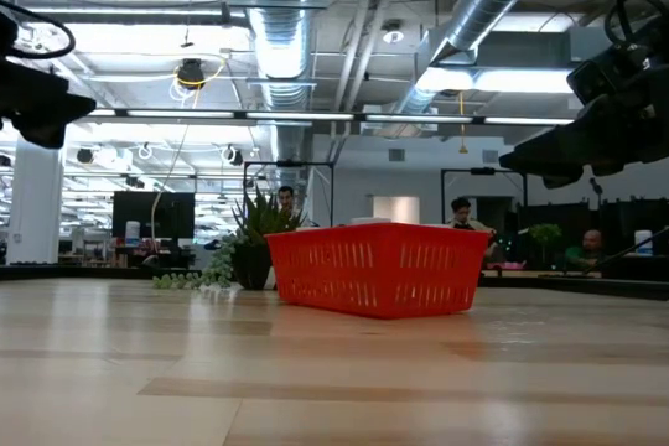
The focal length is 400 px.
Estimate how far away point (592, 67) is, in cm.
38.1
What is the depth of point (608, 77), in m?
0.37
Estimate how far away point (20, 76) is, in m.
0.33
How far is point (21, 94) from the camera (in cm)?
33.2
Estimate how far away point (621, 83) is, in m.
0.37
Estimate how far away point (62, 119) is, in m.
0.39
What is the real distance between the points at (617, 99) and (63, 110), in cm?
51.4
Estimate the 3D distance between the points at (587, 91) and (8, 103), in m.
0.54
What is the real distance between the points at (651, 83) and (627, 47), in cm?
7.2
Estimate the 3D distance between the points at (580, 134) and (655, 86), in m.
0.07
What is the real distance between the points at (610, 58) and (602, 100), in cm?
5.9
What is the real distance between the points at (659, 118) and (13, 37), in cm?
56.4
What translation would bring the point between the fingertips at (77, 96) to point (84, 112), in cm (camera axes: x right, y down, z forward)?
-0.4, 0.8, 2.2
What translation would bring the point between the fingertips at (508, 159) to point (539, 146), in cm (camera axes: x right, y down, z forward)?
1.4, -0.7, -2.7
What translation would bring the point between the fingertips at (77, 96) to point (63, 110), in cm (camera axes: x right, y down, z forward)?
-2.5, 0.7, 2.2
